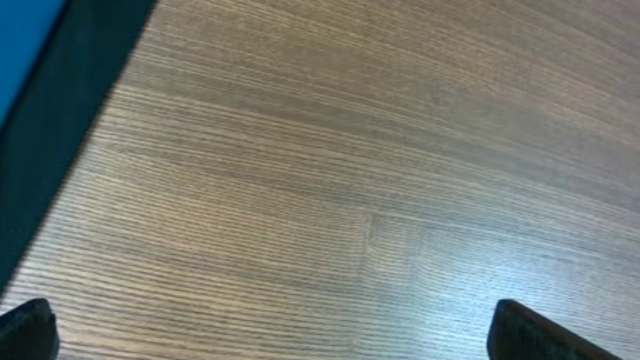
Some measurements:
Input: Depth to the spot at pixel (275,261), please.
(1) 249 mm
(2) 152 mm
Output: 1
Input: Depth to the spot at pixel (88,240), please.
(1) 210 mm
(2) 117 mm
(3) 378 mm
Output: 1
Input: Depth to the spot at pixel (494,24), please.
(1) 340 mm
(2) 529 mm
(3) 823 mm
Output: 1
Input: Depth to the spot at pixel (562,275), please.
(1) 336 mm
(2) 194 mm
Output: 1
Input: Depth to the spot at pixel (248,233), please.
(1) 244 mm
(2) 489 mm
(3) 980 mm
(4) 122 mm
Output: 1
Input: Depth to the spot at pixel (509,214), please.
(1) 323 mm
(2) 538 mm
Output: 1
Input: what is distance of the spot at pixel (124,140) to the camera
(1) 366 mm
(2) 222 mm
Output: 2
